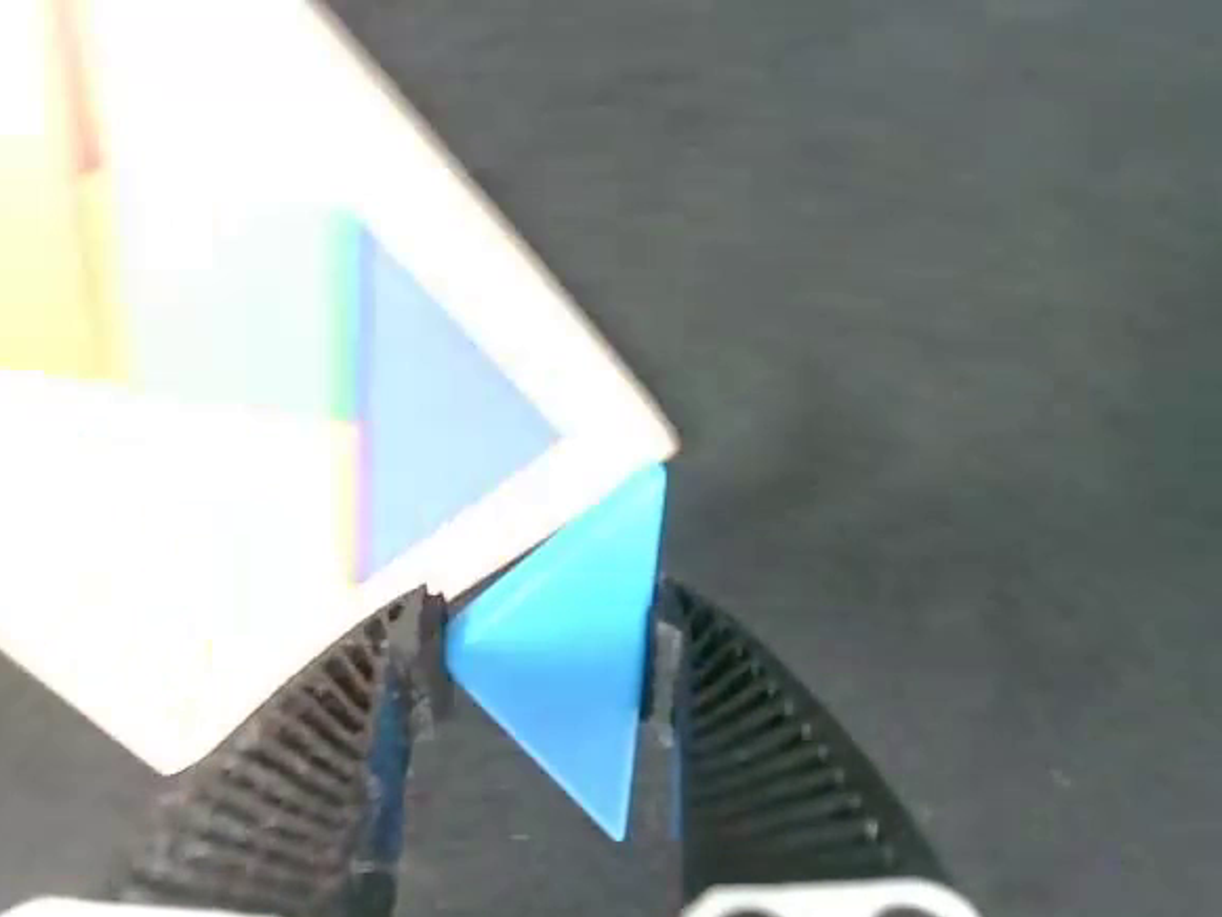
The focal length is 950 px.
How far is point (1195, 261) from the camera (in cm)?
15.3
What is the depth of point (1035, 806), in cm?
20.5
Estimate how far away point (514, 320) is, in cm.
14.8
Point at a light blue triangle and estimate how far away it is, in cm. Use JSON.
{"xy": [449, 425], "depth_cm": 16.2}
